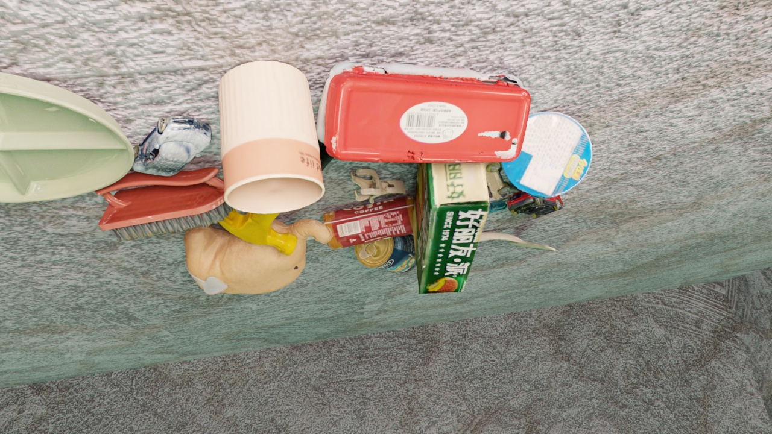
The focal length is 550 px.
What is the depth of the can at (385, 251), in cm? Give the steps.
Edge pixels: (356, 257), (414, 249)
Physical span ≈ 10.2 cm
Span in pixels = √((414 − 356)² + (257 − 249)²) = 59 px
Distance = focal length × physical span / span in pixels = 550 × 10.2 / 59 = 95.1 cm
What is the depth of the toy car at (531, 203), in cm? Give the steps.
Edge pixels: (506, 202), (562, 207)
Physical span ≈ 8.9 cm
Span in pixels = √((562 − 506)² + (207 − 202)²) = 56 px
Distance = focal length × physical span / span in pixels = 550 × 8.9 / 56 = 87.4 cm
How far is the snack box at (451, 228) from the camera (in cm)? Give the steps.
Edge pixels: (450, 163), (454, 291)
Physical span ≈ 15.6 cm
Span in pixels = √((454 − 450)² + (291 − 163)²) = 128 px
Distance = focal length × physical span / span in pixels = 550 × 15.6 / 128 = 67.0 cm
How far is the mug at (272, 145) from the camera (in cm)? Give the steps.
Edge pixels: (265, 60), (275, 213)
Physical span ≈ 13.4 cm
Span in pixels = √((275 − 265)² + (213 − 60)²) = 153 px
Distance = focal length × physical span / span in pixels = 550 × 13.4 / 153 = 48.2 cm
